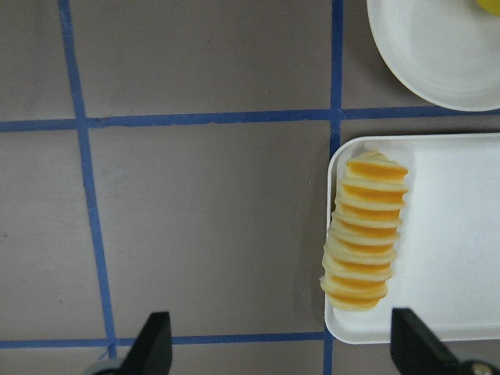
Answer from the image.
What lateral offset do the fingertips have to make up to be aligned with the plate at column 438, row 44 (cm)? No need to be exact.

right 15 cm

From the gripper's perspective, how far above or below its aim is the plate at column 438, row 44 (cm)? No need to be exact.

up 17 cm

How far in the gripper's pointing direction does the plate at column 438, row 44 lie beyond the fingertips (cm)? No need to be exact.

17 cm

